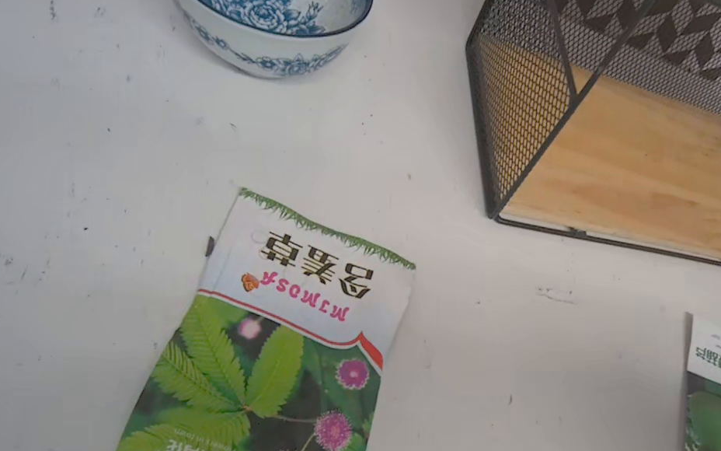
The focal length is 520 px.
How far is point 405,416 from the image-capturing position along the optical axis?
0.260 m

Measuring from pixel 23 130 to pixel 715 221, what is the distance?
48.3 cm

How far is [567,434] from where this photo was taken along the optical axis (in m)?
0.285

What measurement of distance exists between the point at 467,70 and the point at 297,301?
247mm

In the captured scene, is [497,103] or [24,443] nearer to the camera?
[24,443]

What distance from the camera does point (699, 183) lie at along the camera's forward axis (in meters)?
0.437

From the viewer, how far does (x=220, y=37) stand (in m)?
0.295

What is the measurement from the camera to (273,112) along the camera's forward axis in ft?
1.121

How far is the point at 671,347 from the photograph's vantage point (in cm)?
34.7

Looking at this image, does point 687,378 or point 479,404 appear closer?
point 479,404

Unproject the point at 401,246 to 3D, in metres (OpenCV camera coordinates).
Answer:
(0.026, 0.015, 0.318)

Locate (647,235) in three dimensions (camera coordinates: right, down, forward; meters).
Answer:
(0.216, 0.010, 0.382)

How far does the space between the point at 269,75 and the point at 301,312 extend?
5.39 inches

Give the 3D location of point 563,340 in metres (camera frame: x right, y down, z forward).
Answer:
(0.131, 0.071, 0.320)

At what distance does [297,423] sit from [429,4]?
348 millimetres

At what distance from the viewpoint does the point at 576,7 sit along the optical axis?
1.720ft

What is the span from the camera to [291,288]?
0.910 feet

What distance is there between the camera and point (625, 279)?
0.369 m

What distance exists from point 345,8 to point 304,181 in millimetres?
107

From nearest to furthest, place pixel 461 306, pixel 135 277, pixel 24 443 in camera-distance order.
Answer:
1. pixel 24 443
2. pixel 135 277
3. pixel 461 306

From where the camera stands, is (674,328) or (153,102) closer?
(153,102)

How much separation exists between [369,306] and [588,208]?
0.625ft

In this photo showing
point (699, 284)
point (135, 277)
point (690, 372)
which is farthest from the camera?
point (699, 284)
